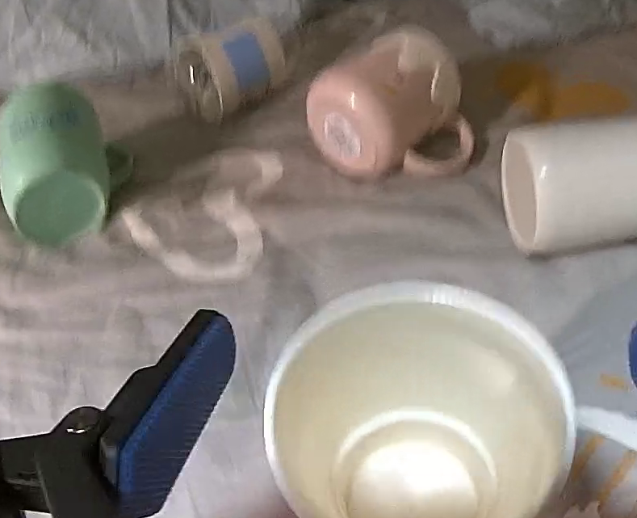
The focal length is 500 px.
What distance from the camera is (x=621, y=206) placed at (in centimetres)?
23.6

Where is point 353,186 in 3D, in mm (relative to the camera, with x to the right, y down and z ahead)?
(24, -51, 344)

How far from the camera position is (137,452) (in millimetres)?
73

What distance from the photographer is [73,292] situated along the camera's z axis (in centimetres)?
28.8

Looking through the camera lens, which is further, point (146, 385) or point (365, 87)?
point (365, 87)

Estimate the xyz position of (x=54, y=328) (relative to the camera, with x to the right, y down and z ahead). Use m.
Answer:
(-0.160, 0.047, 0.268)

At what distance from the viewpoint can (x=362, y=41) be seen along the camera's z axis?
0.51 metres

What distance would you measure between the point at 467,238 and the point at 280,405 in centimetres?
20.0

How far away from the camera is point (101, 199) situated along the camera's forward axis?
0.32 m

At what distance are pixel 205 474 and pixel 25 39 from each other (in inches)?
18.97

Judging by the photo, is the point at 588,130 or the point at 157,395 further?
the point at 588,130

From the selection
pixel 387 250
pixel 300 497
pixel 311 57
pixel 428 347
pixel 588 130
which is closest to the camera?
pixel 300 497

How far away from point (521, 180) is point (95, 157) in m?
0.28

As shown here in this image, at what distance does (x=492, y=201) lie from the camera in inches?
12.32

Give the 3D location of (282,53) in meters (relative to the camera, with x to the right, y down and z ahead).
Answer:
(-0.038, -0.184, 0.426)

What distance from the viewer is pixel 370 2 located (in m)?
0.59

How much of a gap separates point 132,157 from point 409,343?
0.32m

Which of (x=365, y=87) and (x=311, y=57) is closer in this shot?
(x=365, y=87)

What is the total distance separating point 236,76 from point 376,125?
161mm

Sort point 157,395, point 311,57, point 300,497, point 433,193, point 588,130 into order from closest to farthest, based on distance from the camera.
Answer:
1. point 157,395
2. point 300,497
3. point 588,130
4. point 433,193
5. point 311,57

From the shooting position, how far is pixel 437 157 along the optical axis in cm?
34.3

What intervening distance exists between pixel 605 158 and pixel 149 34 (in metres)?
0.47

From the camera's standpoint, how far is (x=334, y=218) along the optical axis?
0.32 meters
